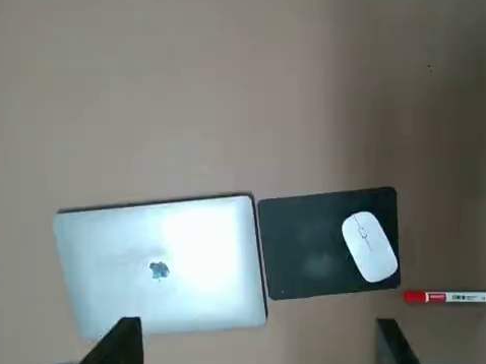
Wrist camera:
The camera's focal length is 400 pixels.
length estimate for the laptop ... 12.1 in
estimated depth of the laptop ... 23.9 in
